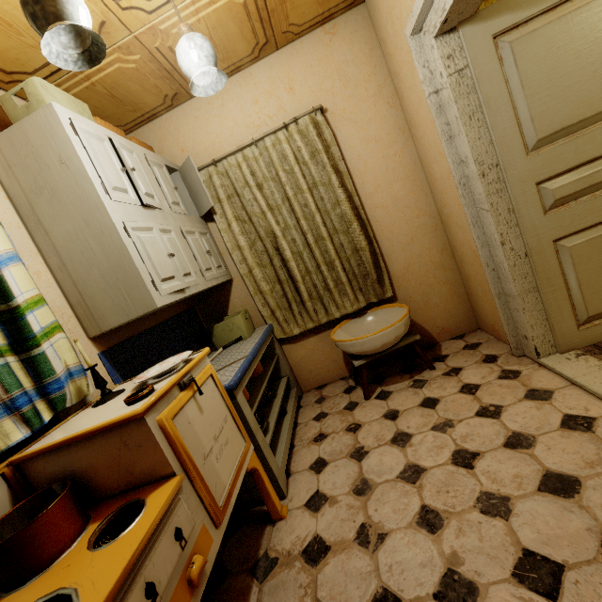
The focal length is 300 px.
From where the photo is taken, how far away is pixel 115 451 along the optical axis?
1082 mm

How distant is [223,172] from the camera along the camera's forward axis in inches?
105

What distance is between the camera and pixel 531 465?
139 cm

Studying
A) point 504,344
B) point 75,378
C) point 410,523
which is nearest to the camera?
point 410,523

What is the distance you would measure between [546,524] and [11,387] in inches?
84.6

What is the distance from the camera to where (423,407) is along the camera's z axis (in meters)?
2.09

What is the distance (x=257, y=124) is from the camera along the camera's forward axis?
2646 millimetres

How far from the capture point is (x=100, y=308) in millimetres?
1667

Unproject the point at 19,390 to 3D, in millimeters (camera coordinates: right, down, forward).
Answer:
(-1135, 362, 1213)

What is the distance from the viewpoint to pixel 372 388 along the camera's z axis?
262 cm

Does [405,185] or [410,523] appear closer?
[410,523]

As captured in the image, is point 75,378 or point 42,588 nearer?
point 42,588

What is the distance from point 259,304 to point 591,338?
2.45 meters

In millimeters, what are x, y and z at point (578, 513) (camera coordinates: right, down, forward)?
(1055, 808, 1146)

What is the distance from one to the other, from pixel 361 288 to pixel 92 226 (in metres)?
2.06

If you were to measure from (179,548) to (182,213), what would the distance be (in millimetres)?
2127

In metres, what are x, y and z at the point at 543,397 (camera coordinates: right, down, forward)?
(1.40, 0.56, 1.74)

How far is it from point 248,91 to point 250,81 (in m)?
0.08

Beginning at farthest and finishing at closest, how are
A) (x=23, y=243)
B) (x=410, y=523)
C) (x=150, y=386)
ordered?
(x=23, y=243) > (x=410, y=523) > (x=150, y=386)

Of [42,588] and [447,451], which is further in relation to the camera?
[447,451]

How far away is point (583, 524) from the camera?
3.63 feet

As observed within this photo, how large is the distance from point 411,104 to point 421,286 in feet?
4.88

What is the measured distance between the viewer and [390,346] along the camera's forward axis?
7.75 feet
